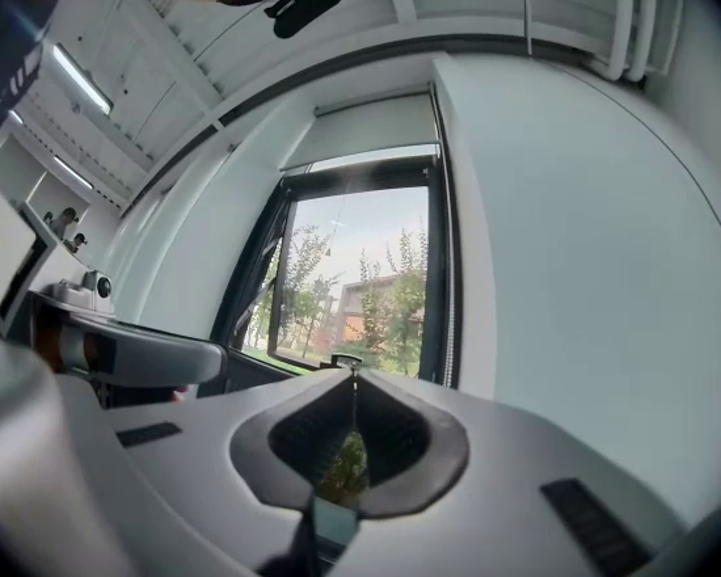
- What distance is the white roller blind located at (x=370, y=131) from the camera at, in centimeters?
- Approx. 76.5 cm
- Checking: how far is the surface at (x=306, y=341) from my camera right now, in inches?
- Approx. 30.4 in
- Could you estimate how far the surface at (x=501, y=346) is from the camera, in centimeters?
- Approx. 16.3 cm
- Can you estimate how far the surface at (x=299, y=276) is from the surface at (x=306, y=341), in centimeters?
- Approx. 27.6 cm
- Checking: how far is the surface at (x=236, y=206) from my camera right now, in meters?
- Approx. 0.654 m
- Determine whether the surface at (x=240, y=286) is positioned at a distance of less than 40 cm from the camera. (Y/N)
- N
